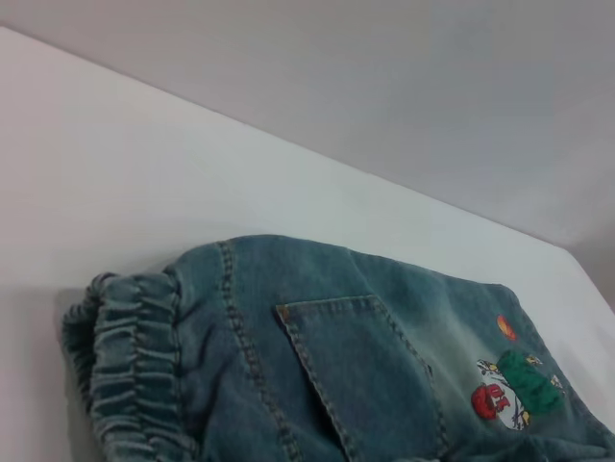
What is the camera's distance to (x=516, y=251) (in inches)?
28.28

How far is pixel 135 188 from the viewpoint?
33.7cm

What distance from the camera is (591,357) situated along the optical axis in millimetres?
680

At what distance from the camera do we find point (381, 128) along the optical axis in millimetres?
514

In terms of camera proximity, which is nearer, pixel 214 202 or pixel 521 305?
pixel 214 202

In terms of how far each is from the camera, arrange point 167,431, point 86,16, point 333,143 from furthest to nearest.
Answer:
point 333,143 → point 86,16 → point 167,431

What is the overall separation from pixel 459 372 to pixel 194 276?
0.240 metres

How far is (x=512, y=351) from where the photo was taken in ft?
1.669

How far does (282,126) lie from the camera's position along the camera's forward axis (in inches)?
18.78

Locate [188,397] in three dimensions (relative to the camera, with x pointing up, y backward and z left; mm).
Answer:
(-70, -252, 48)

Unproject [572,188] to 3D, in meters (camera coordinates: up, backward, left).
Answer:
(0.056, -0.722, -0.330)

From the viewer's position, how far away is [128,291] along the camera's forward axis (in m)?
0.240

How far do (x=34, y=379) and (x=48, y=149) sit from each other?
0.433 feet

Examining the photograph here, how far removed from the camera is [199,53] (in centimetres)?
39.7

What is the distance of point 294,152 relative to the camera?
0.489 metres

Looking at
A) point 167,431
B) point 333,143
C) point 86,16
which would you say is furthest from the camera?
point 333,143

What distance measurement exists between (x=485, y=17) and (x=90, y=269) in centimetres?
34.2

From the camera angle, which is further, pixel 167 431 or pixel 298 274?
pixel 298 274

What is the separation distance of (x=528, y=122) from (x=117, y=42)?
1.293 feet

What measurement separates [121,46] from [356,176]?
0.240m

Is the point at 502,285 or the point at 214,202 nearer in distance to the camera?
the point at 214,202

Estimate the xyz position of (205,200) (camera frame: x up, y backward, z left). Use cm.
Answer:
(2.1, -37.2, 6.1)

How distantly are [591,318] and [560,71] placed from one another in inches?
14.71
